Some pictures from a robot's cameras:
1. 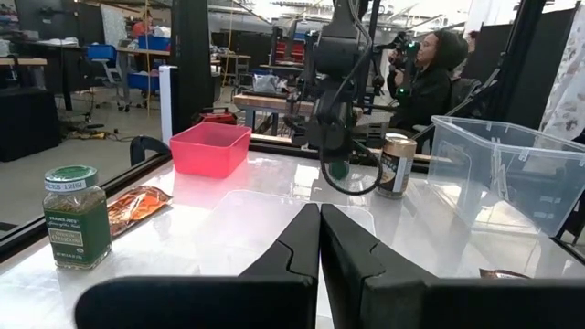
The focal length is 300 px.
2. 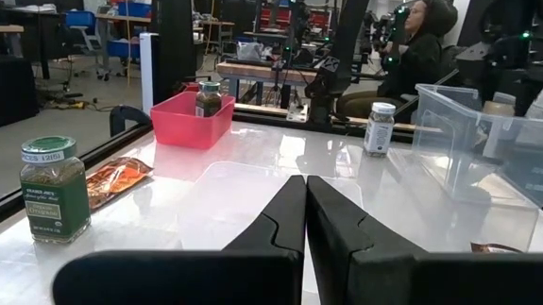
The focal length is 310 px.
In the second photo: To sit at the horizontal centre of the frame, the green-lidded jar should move right.
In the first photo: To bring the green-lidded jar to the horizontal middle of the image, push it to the right.
